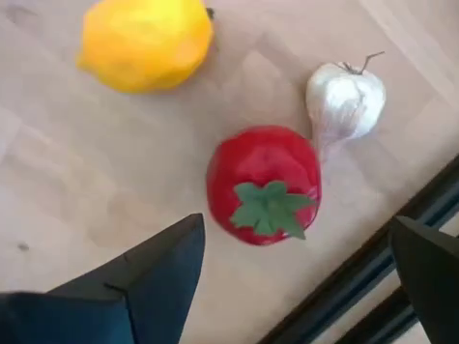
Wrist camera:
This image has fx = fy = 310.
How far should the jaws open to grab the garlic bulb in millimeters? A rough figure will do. Approximately 42 mm
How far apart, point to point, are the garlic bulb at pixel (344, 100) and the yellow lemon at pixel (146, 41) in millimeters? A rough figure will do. Approximately 99 mm
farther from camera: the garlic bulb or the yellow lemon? The garlic bulb
